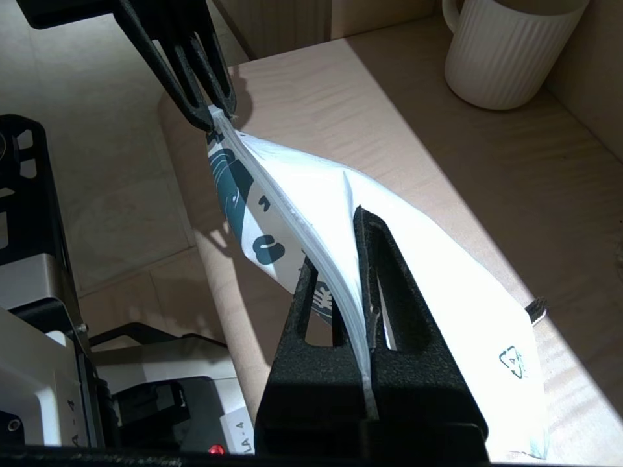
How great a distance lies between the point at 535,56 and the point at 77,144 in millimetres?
1447

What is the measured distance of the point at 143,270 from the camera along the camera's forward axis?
1.127 meters

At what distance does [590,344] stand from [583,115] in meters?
0.213

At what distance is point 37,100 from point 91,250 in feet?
2.504

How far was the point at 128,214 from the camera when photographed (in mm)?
1233

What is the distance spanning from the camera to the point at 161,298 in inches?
42.60

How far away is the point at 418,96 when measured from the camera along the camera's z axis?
39.7 cm

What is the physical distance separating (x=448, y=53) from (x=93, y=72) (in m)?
1.597

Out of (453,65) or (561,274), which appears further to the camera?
(453,65)

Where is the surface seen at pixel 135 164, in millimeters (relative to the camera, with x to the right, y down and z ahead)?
(-562, -221, 1338)

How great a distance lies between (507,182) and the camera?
341mm

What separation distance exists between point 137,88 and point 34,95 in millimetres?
393

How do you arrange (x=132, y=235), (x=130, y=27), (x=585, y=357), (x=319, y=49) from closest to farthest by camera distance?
(x=130, y=27) → (x=585, y=357) → (x=319, y=49) → (x=132, y=235)

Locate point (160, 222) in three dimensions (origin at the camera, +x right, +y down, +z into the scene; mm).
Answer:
(-434, -32, 1209)

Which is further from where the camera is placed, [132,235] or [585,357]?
[132,235]

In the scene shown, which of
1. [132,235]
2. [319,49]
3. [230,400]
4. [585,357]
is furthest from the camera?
[132,235]

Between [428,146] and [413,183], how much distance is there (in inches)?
1.72

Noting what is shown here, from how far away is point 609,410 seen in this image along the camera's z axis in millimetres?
244

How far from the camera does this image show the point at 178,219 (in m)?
1.216

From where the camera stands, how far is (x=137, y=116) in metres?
1.456

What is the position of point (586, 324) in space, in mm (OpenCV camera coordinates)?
(182, 60, 274)

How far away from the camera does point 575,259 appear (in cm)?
30.2

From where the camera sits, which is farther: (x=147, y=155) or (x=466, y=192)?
(x=147, y=155)
